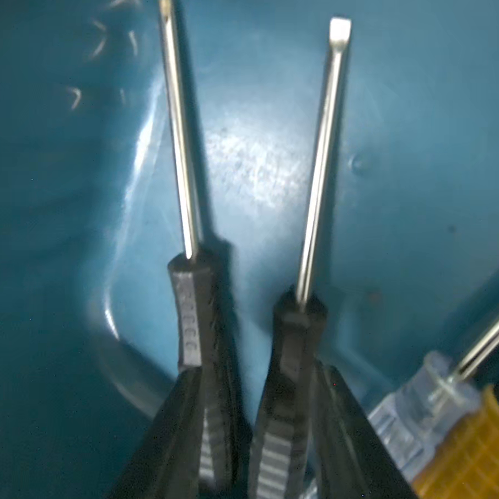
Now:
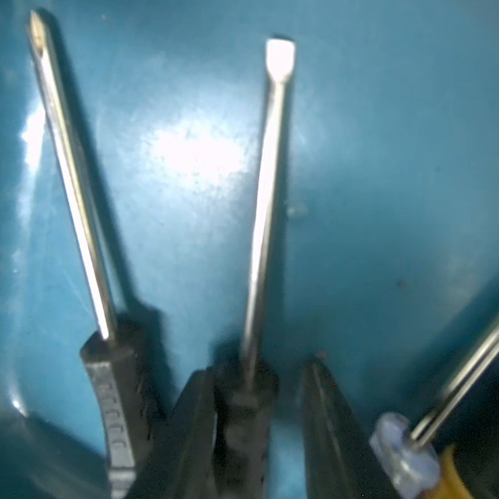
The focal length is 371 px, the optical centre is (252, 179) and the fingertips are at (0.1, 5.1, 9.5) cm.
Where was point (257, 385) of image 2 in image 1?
[309, 309]
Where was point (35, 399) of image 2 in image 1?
[123, 321]
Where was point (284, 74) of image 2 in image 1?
[341, 42]
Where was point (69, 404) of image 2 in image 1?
[150, 328]
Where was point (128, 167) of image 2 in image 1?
[223, 122]
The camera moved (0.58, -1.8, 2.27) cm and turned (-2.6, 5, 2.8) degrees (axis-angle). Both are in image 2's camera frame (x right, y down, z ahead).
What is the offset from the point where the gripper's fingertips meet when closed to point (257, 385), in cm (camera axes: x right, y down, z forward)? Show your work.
Match in image 1: (309, 309)
Lens distortion: small
With the camera's turn undone = (309, 309) rotated by (2.6, -5, -2.8) degrees = (281, 287)
Shift in y = 287 − 385 = -98 px
Pixels from centre = 287 − 179 = 108 px
Depth = (focal length × move down − pixels from centre × move ahead) ÷ shift = (371 × (-1.8) − 108 × 2.27) ÷ (-98) = (-667.8 − 245.16) ÷ (-98) = -912.96 ÷ (-98) = 9.3 cm
Right of the camera ≈ 0.1 cm
Down from the camera ≈ 4.8 cm
Offset = (right, down, depth) − fingertips = (0.1, 4.8, 9.3) − (0.1, 5.1, 9.5) = (0.0, -0.3, -0.2) cm
Between the fingers? yes
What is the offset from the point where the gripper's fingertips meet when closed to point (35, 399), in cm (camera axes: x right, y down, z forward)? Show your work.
Match in image 1: (123, 321)
Lens distortion: small
With the camera's turn undone = (123, 321) rotated by (2.6, -5, -2.8) degrees = (95, 313)
Shift in y = 313 − 399 = -86 px
Pixels from centre = 313 − 179 = 134 px
Depth = (focal length × move down − pixels from centre × move ahead) ÷ shift = (371 × (-1.8) − 134 × 2.27) ÷ (-86) = (-667.8 − 304.18) ÷ (-86) = -971.98 ÷ (-86) = 11.3 cm
Right of the camera ≈ -6.7 cm
Down from the camera ≈ 6.3 cm
Offset = (right, down, depth) − fingertips = (-6.7, 6.3, 11.3) − (0.1, 5.1, 9.5) = (-6.8, 1.2, 1.8) cm
Between the fingers? no
